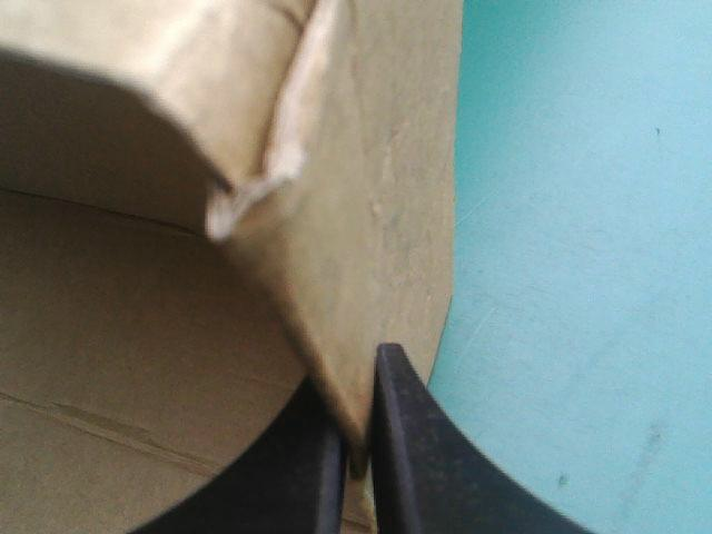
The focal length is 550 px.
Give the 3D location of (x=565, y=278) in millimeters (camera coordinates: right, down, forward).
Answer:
(90, 16, 235)

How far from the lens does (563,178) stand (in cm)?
25.9

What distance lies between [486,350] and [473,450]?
5.87 inches

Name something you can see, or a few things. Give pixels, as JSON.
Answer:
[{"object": "raised side wall", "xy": [366, 189]}]

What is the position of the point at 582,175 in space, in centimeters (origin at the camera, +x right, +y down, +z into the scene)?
(10.6, -3.1, 25.9)

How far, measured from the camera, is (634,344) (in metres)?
0.218

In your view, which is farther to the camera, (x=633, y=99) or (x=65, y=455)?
(x=633, y=99)

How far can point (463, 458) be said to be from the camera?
0.077m

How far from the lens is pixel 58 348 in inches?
8.26

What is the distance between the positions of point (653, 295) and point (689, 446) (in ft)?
0.193

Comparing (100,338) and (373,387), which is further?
(100,338)

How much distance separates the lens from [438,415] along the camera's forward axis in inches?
3.52

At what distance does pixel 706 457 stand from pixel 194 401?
0.182m

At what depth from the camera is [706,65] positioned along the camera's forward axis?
280 mm

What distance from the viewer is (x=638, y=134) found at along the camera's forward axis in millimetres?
266

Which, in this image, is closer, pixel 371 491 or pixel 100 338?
pixel 371 491

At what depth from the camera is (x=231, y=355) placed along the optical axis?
19.9 cm

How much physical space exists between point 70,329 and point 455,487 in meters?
0.186
